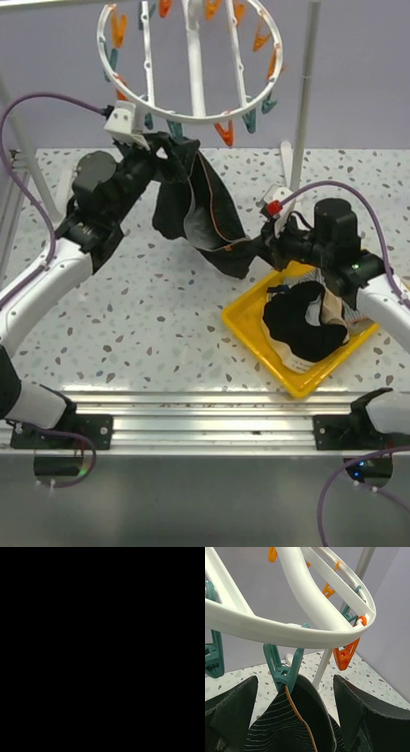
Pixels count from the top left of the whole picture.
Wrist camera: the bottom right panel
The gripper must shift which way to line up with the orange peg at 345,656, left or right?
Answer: right
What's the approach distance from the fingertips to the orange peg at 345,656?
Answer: 5.1 cm
